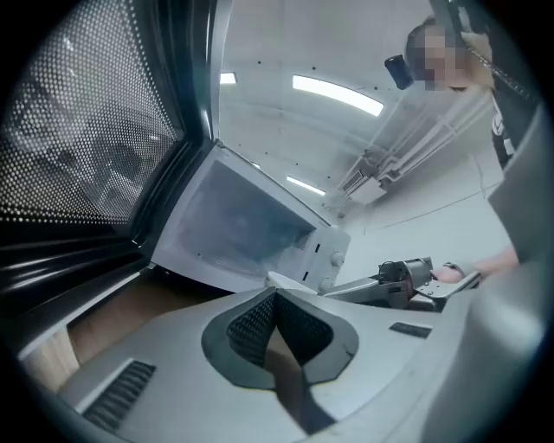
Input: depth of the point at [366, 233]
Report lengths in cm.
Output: The camera is 274.6 cm from the point at [366, 233].
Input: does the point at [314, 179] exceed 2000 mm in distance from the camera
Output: yes
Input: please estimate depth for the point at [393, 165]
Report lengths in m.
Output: About 1.635 m.
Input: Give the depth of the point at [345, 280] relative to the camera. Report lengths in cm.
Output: 269.4 cm or so.
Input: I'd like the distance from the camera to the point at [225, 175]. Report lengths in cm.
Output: The point at [225, 175] sits about 22.5 cm away.
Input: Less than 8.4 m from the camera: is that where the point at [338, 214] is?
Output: yes
